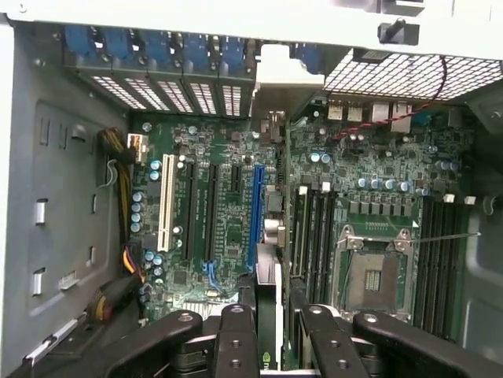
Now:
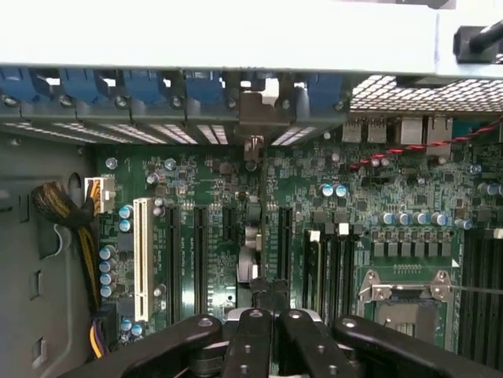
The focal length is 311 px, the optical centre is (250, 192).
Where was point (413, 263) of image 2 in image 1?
[382, 221]
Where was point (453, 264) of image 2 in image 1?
[414, 225]
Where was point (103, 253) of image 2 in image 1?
[135, 197]
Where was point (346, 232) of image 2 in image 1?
[328, 189]
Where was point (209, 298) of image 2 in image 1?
[217, 239]
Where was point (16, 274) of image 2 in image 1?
[83, 190]
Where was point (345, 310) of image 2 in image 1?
[325, 257]
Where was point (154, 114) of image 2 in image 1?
[198, 73]
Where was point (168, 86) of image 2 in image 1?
[208, 55]
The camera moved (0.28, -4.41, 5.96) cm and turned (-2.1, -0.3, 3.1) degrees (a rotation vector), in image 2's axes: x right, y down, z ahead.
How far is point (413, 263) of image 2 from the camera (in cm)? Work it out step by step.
Same point in image 1: (382, 221)
Lens distortion: small
Corrected for the turn = (382, 221) rotated by (2.1, 0.3, -3.1) degrees = (385, 202)
Shift in y = 202 - 263 = -61 px
Pixels from centre = 202 - 192 = 10 px
Depth = (focal length × move down - pixels from centre × move ahead) / shift = (311 × (-4.41) - 10 × 5.96) / (-61) = (-1371.51 - 59.6) / (-61) = -1431.11 / (-61) = 23.5 cm
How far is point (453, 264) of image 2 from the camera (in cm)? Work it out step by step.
Same point in image 1: (414, 225)
Lens distortion: small
Corrected for the turn = (414, 225) rotated by (2.1, 0.3, -3.1) degrees = (417, 205)
Shift in y = 205 - 264 = -59 px
Pixels from centre = 205 - 192 = 13 px
Depth = (focal length × move down - pixels from centre × move ahead) / shift = (311 × (-4.41) - 13 × 5.96) / (-59) = (-1371.51 - 77.48) / (-59) = -1448.99 / (-59) = 24.6 cm
